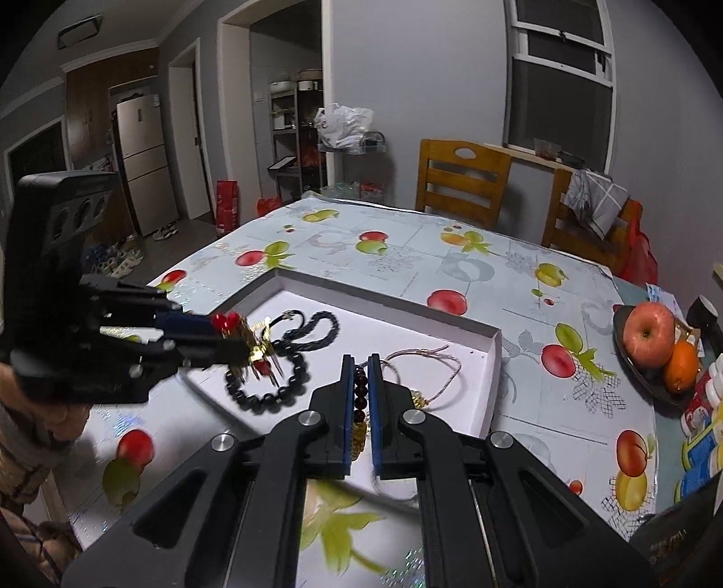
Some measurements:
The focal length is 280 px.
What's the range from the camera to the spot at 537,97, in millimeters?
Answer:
818 millimeters
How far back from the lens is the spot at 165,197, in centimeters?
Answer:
268.1 centimeters
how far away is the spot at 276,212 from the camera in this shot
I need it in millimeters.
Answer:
651 millimeters
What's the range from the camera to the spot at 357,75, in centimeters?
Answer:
112.0 centimeters
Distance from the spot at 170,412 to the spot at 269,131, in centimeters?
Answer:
273.0 centimeters
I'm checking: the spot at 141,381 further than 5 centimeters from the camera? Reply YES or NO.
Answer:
YES
